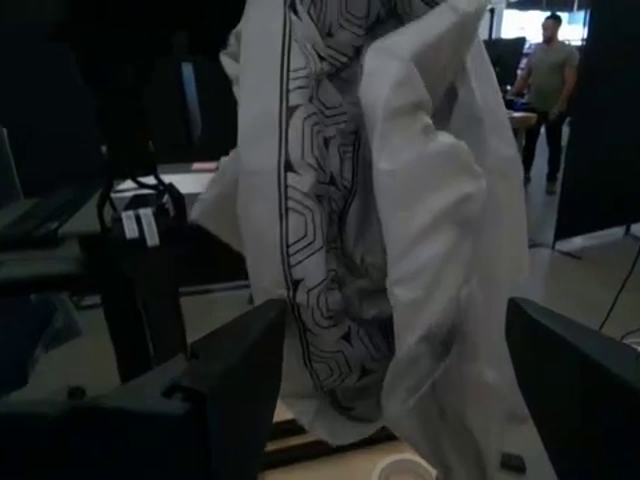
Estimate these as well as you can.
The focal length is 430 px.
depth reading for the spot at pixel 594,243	3.2m
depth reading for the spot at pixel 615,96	2.7m
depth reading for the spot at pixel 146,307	0.5m
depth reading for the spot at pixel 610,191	3.0m
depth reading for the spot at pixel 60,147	2.2m
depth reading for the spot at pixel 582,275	2.7m
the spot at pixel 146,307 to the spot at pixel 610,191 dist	3.5m
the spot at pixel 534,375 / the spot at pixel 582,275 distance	3.1m
